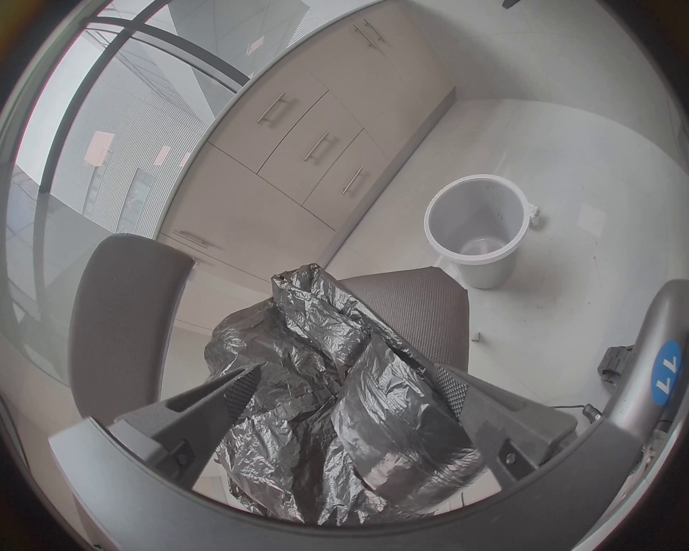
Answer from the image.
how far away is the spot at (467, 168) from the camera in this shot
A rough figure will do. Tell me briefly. That's 25 inches.
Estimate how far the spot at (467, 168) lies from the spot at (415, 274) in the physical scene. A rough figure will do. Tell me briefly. roughly 32 inches
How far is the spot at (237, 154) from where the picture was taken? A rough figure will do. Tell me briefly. The camera is 21 inches from the spot at (237, 154).
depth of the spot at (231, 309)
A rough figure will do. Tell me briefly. Approximately 32 inches.
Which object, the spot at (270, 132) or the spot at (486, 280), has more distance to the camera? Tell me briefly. That would be the spot at (270, 132).
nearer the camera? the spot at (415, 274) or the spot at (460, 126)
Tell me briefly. The spot at (415, 274) is closest.
